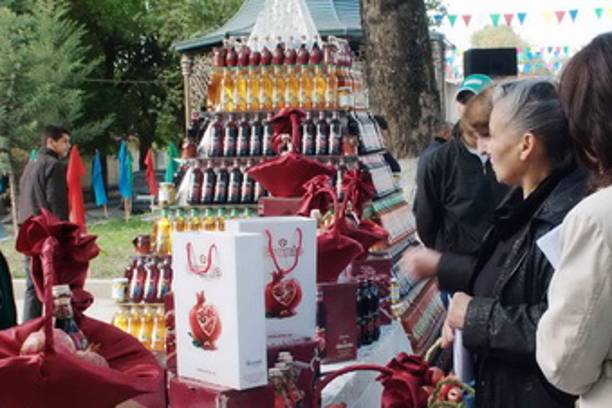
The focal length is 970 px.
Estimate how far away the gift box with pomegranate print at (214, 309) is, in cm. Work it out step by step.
Edges: (217, 229), (222, 388)
Actual size ≈ 39.8 cm
Size in the image = √((222 − 217)² + (388 − 229)²) = 159 px
Distance = focal length × actual size ÷ size in the image = 970 × 39.8 ÷ 159 = 242.8 cm
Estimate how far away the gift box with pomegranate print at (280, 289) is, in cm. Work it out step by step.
Edges: (271, 217), (271, 347)
Actual size ≈ 39.7 cm
Size in the image = 347 − 217 = 130 px
Distance = focal length × actual size ÷ size in the image = 970 × 39.7 ÷ 130 = 296.2 cm
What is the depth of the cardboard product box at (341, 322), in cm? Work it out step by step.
Edges: (336, 282), (340, 363)
Actual size ≈ 30.7 cm
Size in the image = √((340 − 336)² + (363 − 282)²) = 81 px
Distance = focal length × actual size ÷ size in the image = 970 × 30.7 ÷ 81 = 367.6 cm
